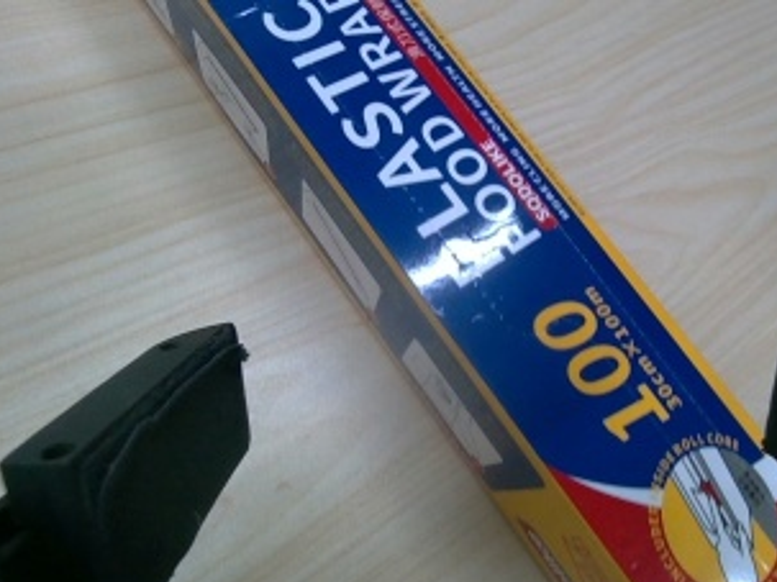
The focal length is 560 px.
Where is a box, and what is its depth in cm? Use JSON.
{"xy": [511, 293], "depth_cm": 12.7}
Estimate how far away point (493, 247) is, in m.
0.13
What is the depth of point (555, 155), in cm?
21.4
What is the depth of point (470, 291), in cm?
12.5
